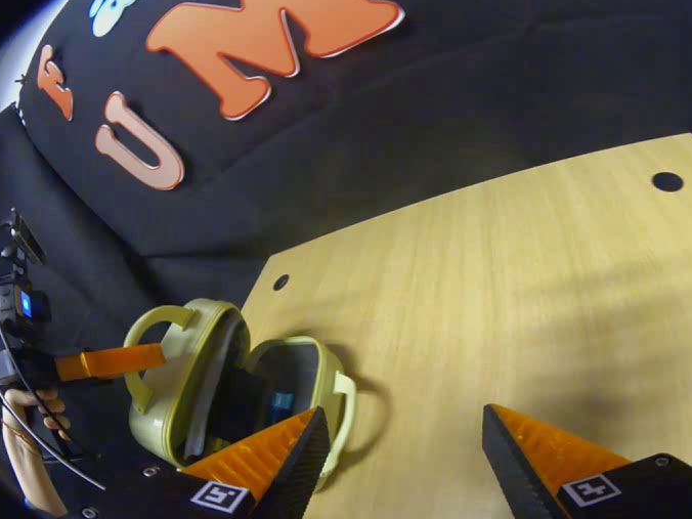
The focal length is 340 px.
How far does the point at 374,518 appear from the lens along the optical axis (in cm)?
28.9

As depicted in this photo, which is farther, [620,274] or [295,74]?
[295,74]

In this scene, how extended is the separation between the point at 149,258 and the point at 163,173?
1.371 feet

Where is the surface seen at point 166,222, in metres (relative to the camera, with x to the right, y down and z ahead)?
(-0.499, -0.118, 0.808)

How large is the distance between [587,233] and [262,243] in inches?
29.17

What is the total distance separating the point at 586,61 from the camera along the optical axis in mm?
296

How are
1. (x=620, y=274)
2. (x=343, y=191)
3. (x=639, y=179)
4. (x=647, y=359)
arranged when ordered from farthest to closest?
(x=343, y=191) > (x=639, y=179) > (x=620, y=274) > (x=647, y=359)

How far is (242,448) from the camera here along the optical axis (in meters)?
0.10

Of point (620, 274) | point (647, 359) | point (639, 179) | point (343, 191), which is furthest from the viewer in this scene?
point (343, 191)

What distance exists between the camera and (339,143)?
1.806 ft

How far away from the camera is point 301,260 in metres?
0.83

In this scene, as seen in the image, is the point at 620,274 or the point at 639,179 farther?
the point at 639,179

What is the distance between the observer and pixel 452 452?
0.989ft

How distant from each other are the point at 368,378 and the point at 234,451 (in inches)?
15.23

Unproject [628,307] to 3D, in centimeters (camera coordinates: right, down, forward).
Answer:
(32.5, 6.1, 27.5)

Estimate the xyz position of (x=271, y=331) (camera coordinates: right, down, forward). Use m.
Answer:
(-0.169, 0.178, 0.707)

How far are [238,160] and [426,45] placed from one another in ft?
1.38

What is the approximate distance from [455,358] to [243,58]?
23.32 inches

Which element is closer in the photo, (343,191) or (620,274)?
(620,274)

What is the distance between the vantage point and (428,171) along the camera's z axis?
57.4cm

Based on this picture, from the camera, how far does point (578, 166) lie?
18.04 inches

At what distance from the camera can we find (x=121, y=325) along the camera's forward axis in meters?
0.84

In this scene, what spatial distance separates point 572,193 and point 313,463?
54.6 centimetres
